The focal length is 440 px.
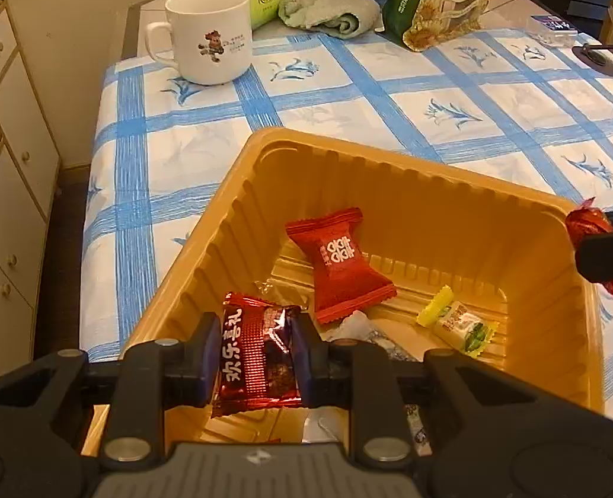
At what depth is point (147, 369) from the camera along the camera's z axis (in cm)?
8.5

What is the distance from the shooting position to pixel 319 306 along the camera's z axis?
251 mm

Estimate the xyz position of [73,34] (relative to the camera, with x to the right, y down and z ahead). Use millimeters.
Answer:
(-622, -578, 971)

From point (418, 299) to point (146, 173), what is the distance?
8.79 inches

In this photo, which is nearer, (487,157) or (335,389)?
(335,389)

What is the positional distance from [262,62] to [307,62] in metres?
0.049

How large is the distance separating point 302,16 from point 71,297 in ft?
2.968

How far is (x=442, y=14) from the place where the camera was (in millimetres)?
458

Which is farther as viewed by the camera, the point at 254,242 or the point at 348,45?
the point at 348,45

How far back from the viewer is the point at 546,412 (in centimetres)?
6.7

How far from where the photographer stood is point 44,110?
110.9cm

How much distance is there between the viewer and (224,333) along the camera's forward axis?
152 millimetres

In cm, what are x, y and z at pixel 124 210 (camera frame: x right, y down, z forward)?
(-13.3, -2.8, 30.5)

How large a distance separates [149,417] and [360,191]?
0.214 m

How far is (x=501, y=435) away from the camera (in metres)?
0.063

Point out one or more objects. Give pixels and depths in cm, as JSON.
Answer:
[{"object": "red pillow-shaped candy", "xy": [338, 264], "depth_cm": 24.9}, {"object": "dark red foil snack", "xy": [255, 350], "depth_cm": 14.9}, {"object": "orange tray", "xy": [388, 172], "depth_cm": 25.3}, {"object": "white mug", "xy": [210, 36], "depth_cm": 35.9}, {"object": "yellow-green wrapped sweet", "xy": [459, 321], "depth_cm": 24.5}, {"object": "crumpled cloth", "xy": [329, 12], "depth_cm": 46.7}]

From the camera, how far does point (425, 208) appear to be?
0.260 metres

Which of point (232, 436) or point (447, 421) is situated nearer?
point (447, 421)
